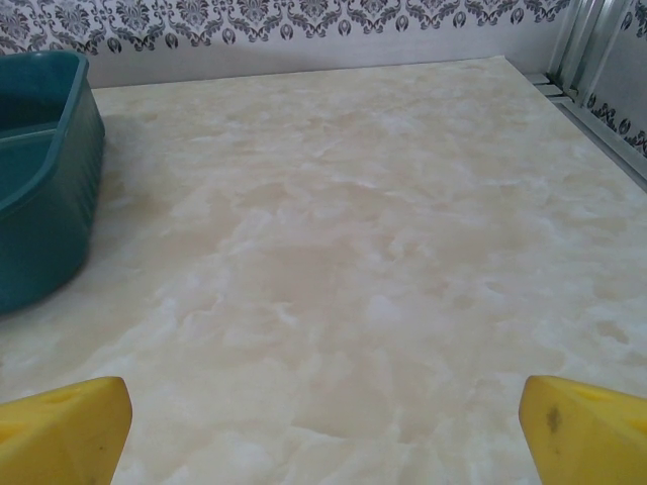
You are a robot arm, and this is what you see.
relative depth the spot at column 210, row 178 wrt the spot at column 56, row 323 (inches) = 3.5
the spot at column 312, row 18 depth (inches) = 15.8
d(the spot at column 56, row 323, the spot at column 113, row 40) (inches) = 12.9
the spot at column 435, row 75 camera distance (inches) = 16.1
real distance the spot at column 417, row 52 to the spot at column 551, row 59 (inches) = 6.0
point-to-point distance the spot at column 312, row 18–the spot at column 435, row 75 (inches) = 5.4
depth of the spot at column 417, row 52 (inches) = 16.8
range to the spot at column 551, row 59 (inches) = 17.2
